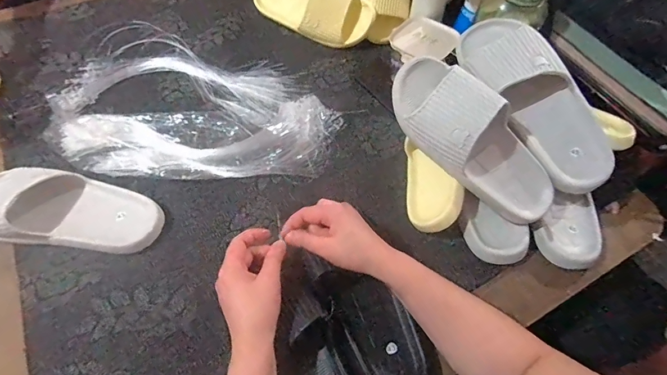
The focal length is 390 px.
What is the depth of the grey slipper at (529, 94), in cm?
55.2
